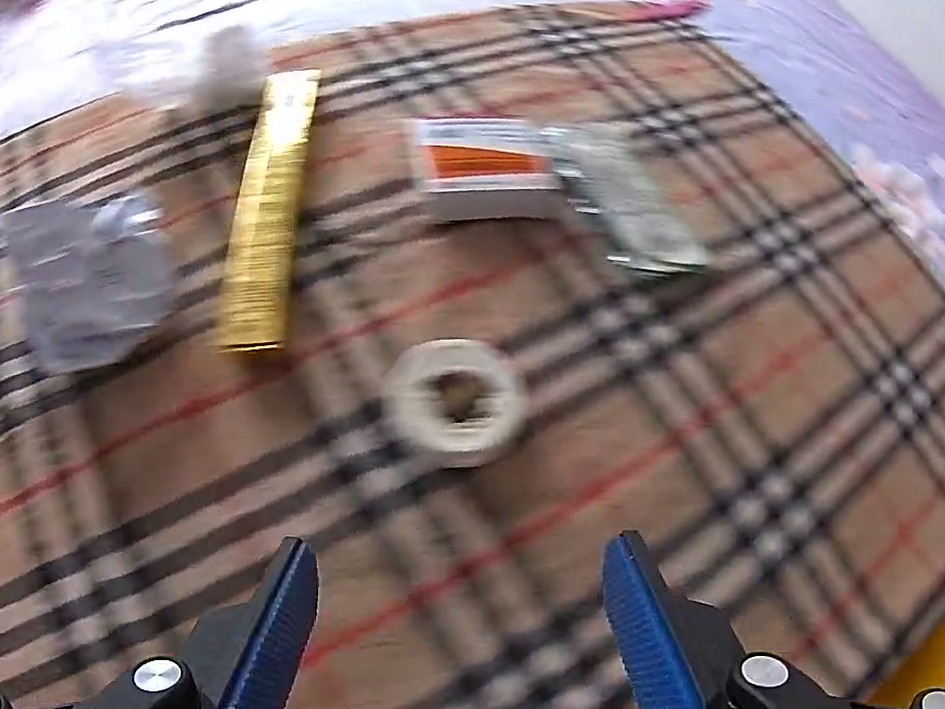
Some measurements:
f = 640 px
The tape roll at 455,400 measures 4 cm across.
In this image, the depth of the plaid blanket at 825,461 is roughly 21 cm.
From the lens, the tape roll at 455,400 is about 21 cm away.
